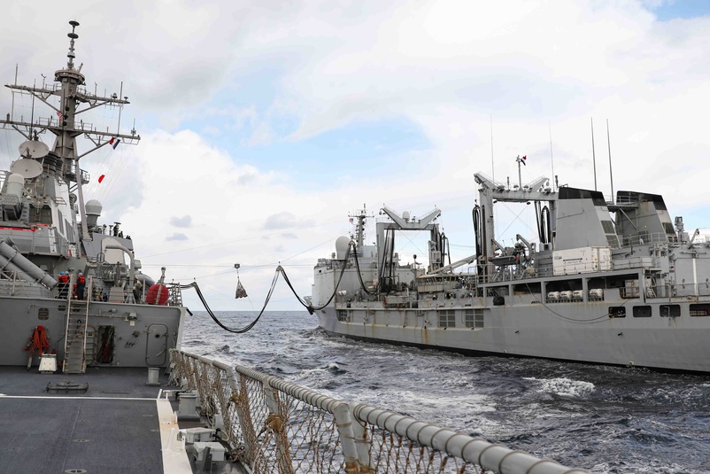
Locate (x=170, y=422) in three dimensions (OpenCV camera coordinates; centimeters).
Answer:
(-270, 271, 797)

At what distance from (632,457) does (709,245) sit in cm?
1985

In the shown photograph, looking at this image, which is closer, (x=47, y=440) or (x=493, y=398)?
(x=47, y=440)

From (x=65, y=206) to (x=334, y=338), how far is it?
1286 inches

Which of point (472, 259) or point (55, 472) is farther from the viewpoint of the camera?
point (472, 259)

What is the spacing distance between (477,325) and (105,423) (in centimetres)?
2641

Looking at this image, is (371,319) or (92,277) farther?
(371,319)

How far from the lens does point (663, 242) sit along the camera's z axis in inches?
1098

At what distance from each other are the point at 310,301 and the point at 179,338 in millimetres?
39557

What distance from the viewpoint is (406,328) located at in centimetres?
3796

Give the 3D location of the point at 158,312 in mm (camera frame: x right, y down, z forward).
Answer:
(-5265, 2018, 14691)

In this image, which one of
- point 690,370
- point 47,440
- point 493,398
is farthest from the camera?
point 690,370

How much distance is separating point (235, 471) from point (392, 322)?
115 feet

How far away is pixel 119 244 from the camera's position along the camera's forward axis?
20.0m

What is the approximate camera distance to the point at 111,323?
1426 centimetres

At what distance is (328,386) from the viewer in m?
20.8

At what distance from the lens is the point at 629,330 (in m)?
23.4

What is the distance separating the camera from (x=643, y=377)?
2149 cm

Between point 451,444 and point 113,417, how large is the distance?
24.3 feet

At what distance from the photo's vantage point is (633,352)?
23.3 m

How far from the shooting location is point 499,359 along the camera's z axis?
95.6 ft

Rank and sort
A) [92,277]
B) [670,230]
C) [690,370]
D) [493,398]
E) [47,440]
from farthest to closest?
[670,230] → [690,370] → [493,398] → [92,277] → [47,440]

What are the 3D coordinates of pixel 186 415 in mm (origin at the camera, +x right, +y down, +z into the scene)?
(-2508, 2661, 8117)
